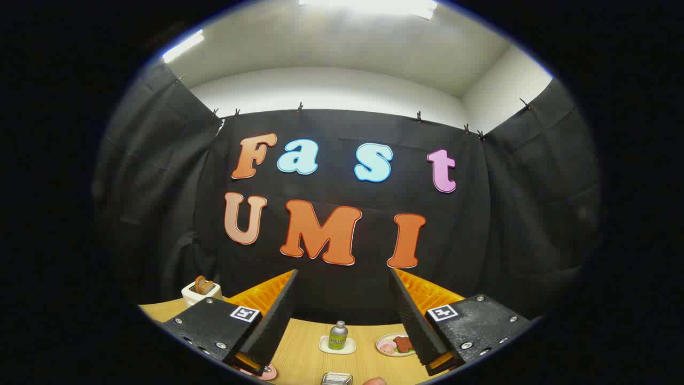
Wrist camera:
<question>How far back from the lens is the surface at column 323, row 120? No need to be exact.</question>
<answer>45 centimetres</answer>
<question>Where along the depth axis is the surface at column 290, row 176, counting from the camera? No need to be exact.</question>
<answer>42 centimetres</answer>
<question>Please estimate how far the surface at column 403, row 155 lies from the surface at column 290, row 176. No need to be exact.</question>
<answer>29 centimetres</answer>
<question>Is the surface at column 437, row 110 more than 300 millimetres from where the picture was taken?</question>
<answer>Yes</answer>
